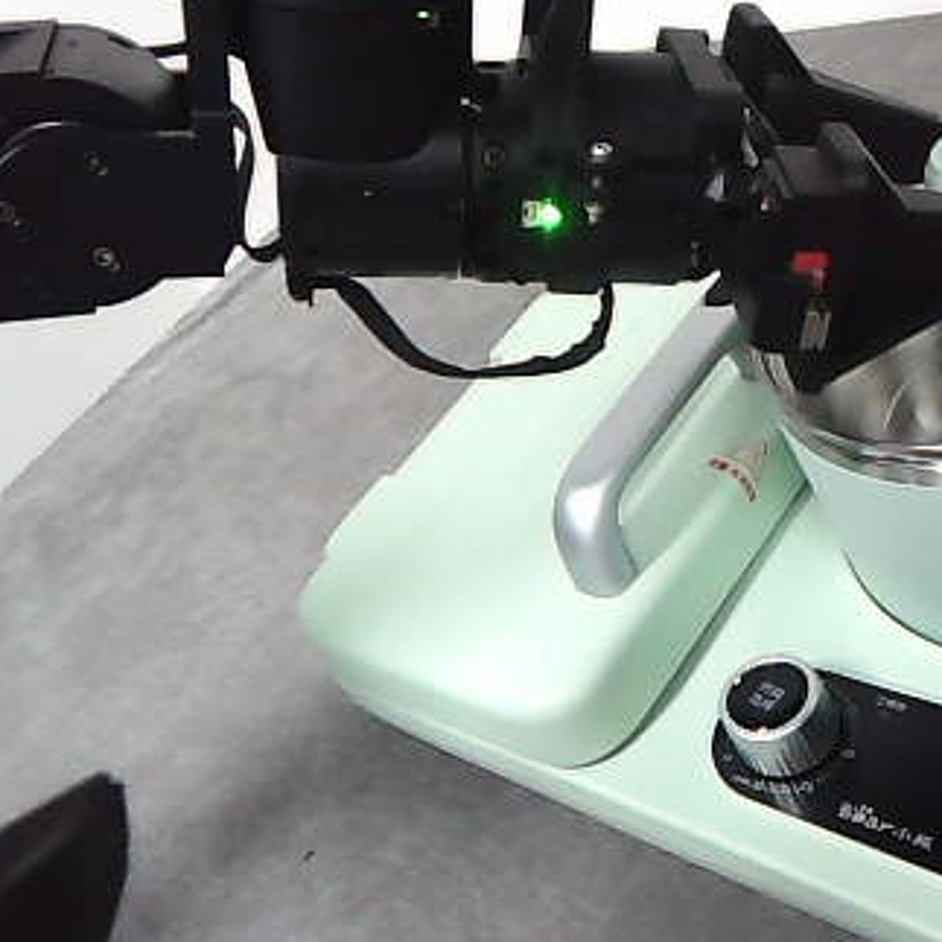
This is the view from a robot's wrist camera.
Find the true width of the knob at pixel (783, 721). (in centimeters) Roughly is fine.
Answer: It's about 3 cm across.
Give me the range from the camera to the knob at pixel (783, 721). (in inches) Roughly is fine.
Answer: That's 16 in.
